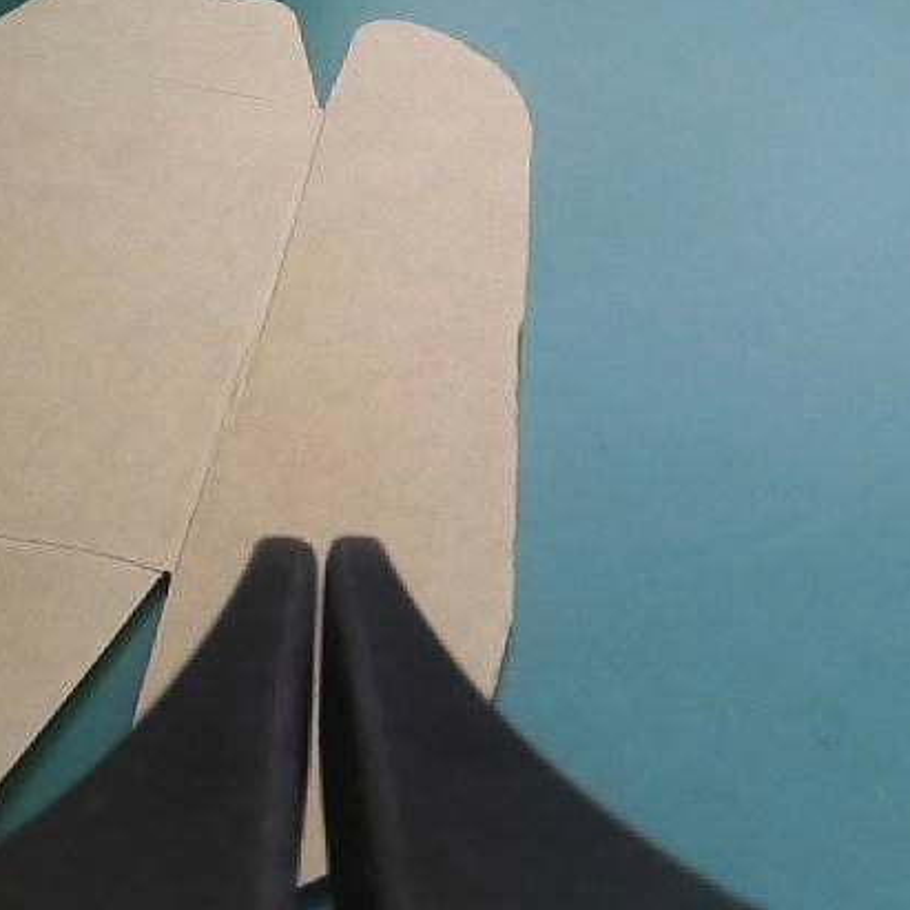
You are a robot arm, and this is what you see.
Prompt: For alignment with the smooth teal-green cover at pixel column 762, row 645, what lateral step should the arm take in centimeters? Return JSON. Positive means left.
Response: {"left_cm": -12.6}

Prompt: Would the gripper still be short of the smooth teal-green cover at pixel column 762, row 645 after advancing 10cm in the direction it points? Return JSON.
Response: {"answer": true}

Prompt: In the picture from the camera on the wrist, what's the up/down difference between the smooth teal-green cover at pixel column 762, row 645 and the gripper's direction line in centimeters? Return JSON. Count up as positive.
Response: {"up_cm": -11.9}

